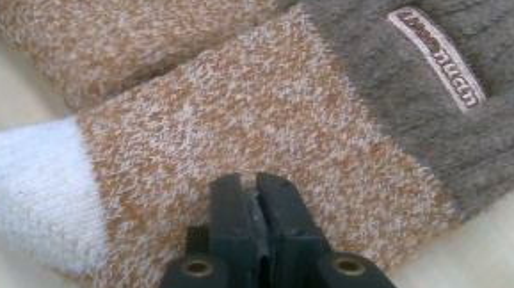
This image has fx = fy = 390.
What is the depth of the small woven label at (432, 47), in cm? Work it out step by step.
Physical size: about 3.9 cm
Opposite edges: (402, 10), (478, 104)
Apparent size = sqrt((478 - 402)^2 + (104 - 10)^2) = 121 px
Depth = focal length * physical size / apparent size = 390 * 3.9 / 121 = 12.6 cm
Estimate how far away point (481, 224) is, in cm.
12.9
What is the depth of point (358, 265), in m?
0.07
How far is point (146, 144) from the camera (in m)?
0.10
